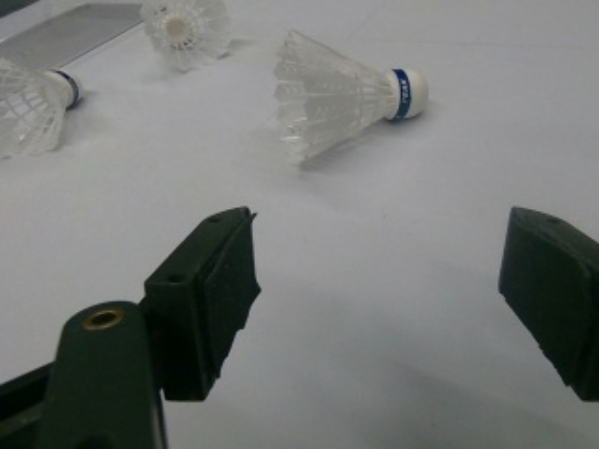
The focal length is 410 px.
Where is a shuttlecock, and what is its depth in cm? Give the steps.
Position in the image: (12, 100)
Edges: (0, 154), (19, 68)
Size in the image = √((19 - 0)² + (154 - 68)²) = 88 px
Real size ≈ 5.8 cm
Distance from the camera = focal length × real size / size in the image = 410 × 5.8 / 88 = 27.0 cm
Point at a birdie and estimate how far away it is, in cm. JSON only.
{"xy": [336, 96], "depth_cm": 18.3}
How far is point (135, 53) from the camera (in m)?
0.357
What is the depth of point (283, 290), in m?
0.156
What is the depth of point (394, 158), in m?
0.204
